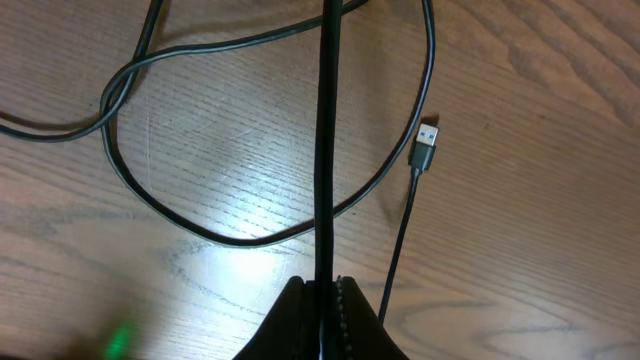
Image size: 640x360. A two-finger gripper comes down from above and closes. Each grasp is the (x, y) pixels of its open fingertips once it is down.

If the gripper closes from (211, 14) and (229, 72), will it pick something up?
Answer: Yes

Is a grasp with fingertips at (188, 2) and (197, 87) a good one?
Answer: Yes

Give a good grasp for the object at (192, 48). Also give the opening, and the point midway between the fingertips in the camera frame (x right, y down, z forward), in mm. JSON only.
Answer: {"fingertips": [[212, 17], [224, 70]], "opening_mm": 27, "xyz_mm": [-58, -75, 179]}

